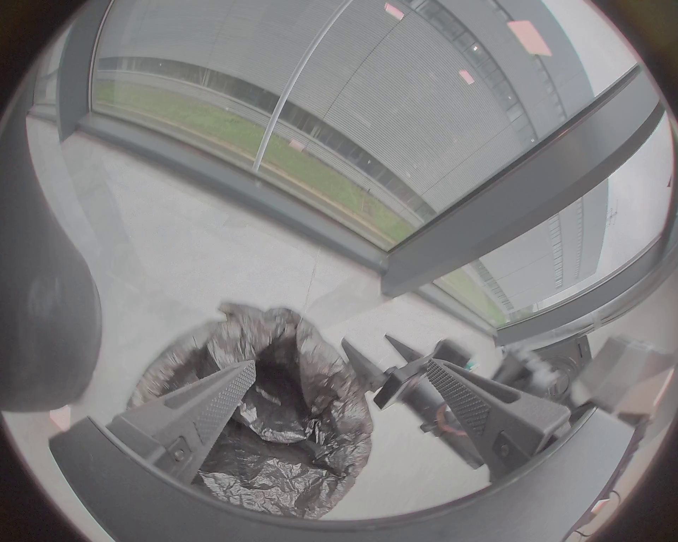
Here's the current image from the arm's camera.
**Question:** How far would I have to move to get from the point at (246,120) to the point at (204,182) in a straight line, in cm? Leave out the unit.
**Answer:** 19.6

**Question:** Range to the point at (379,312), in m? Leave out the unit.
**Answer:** 0.574

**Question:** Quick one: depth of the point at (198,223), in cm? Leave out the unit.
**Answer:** 35.8

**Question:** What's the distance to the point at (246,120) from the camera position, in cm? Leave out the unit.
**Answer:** 34.0

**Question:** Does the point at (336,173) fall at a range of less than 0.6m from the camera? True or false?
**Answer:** true

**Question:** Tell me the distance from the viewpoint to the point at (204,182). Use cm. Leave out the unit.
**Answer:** 39.3

